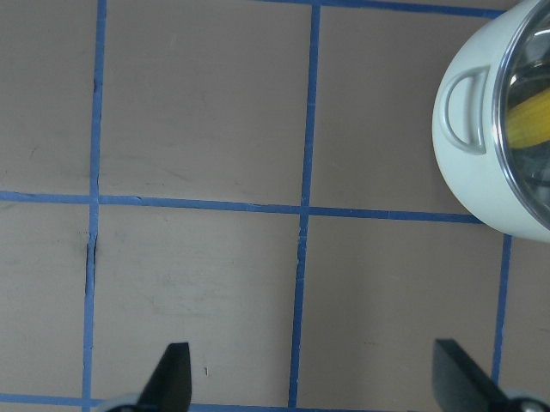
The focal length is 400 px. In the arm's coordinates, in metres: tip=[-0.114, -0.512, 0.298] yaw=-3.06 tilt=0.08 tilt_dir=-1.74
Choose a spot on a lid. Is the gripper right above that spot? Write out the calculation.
Lid: pixel (531, 116)
Spot straight below the gripper: (283, 248)
Gap right in the image ≈ 0.238 m
Gap up in the image ≈ 0.135 m
Image right, in the arm's axes = (cos(yaw), sin(yaw)) = (cos(-3.06), sin(-3.06)) = (-0.997, -0.082)
Image up, in the arm's axes = (-sin(yaw), cos(yaw)) = (0.082, -0.997)
Move = gap right × image right + gap up × image up = 0.238 × (-0.997, -0.082) + 0.135 × (0.082, -0.997) = (-0.226, -0.154) m
New position = tip + move = (-0.114, -0.512) + (-0.226, -0.154) = (-0.340, -0.666) m
Length of the move = √((-0.226)² + (-0.154)²) = 0.273 m
Lined up (within 0.02 m)? 0.273 ≥ 0.02, so no
